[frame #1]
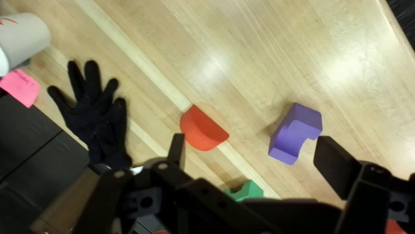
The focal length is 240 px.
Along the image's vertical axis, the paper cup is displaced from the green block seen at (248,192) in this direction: up.
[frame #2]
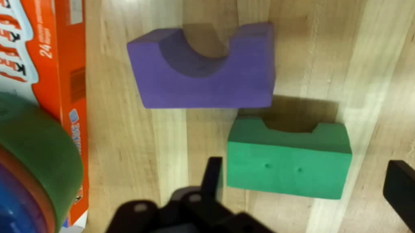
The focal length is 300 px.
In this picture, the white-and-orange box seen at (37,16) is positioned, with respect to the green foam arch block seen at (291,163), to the left.
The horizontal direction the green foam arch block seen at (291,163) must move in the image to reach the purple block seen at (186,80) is left.
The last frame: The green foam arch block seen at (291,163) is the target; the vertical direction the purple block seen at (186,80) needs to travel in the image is down.
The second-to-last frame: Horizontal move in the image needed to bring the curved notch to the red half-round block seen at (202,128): left.
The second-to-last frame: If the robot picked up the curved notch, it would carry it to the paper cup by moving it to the left in the frame.
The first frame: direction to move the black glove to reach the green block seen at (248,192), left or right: right
